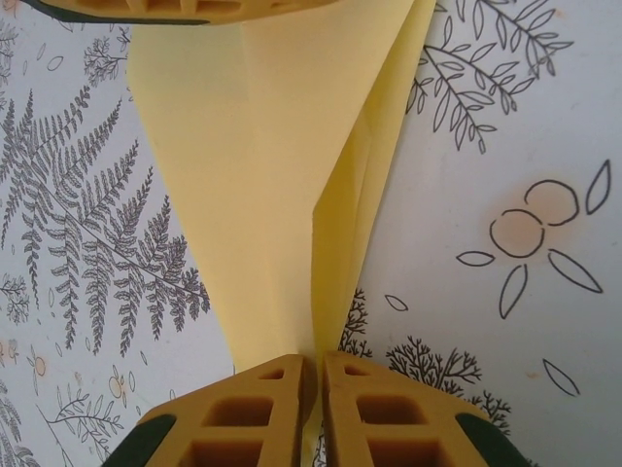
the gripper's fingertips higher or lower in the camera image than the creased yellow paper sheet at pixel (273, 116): lower
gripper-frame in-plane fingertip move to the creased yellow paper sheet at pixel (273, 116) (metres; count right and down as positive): -0.011, -0.055
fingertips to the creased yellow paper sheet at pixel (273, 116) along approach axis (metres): 0.034
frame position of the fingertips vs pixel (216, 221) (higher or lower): lower
